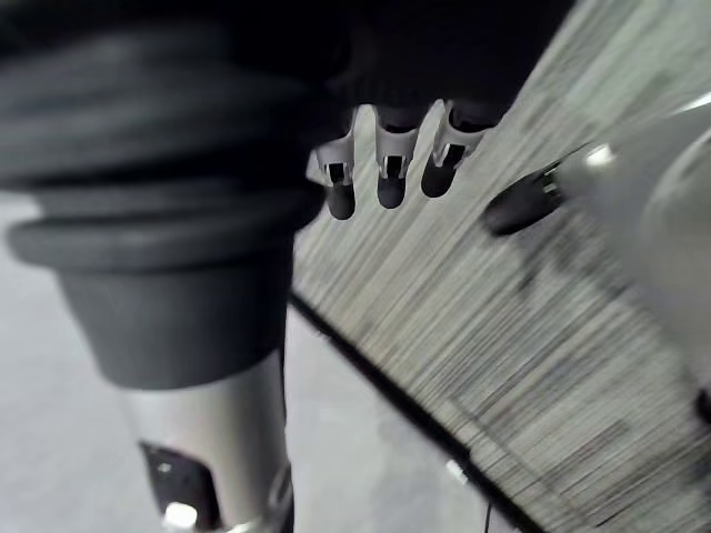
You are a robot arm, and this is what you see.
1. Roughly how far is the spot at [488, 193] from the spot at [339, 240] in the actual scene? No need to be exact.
about 31 cm
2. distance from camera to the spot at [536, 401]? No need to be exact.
about 60 cm
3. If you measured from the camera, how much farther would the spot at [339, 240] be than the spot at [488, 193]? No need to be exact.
about 15 cm
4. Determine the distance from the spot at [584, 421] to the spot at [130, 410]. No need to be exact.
about 71 cm
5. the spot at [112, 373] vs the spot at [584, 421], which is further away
the spot at [584, 421]
